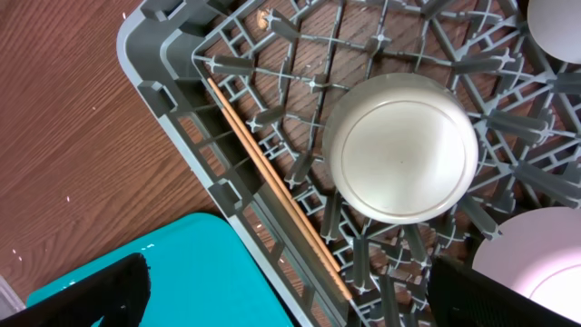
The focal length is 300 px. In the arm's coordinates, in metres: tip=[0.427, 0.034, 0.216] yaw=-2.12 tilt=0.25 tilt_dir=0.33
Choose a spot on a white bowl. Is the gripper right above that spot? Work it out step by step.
White bowl: pixel (400, 145)
Going straight down, the gripper lands at: (324, 162)
Offset right in the image: about 0.052 m
Offset up in the image: about 0.018 m
Image right, in the arm's axes = (cos(yaw), sin(yaw)) = (cos(-2.12), sin(-2.12)) = (-0.522, -0.853)
Image up, in the arm's axes = (-sin(yaw), cos(yaw)) = (0.853, -0.522)
Move = offset right * image right + offset up * image up = 0.052 * (-0.522, -0.853) + 0.018 * (0.853, -0.522) = (-0.012, -0.054) m
Target = tip + move = (0.427, 0.034) + (-0.012, -0.054) = (0.415, -0.020) m
Length of the move = sqrt((-0.012)^2 + (-0.054)^2) = 0.055 m
Lined up (within 0.02 m)? 0.055 >= 0.02, so no
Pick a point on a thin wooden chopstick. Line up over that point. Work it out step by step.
Thin wooden chopstick: pixel (263, 163)
Going straight down, the gripper lands at: (324, 162)
Offset right in the image: about -0.067 m
Offset up in the image: about -0.023 m
Image right, in the arm's axes = (cos(yaw), sin(yaw)) = (cos(-2.12), sin(-2.12)) = (-0.522, -0.853)
Image up, in the arm's axes = (-sin(yaw), cos(yaw)) = (0.853, -0.522)
Move = offset right * image right + offset up * image up = -0.067 * (-0.522, -0.853) + (-0.023) * (0.853, -0.522) = (0.015, 0.069) m
Target = tip + move = (0.427, 0.034) + (0.015, 0.069) = (0.442, 0.103) m
Length of the move = sqrt(0.015^2 + 0.069^2) = 0.071 m
Lined up before the move (within 0.02 m)? 0.071 >= 0.02, so no
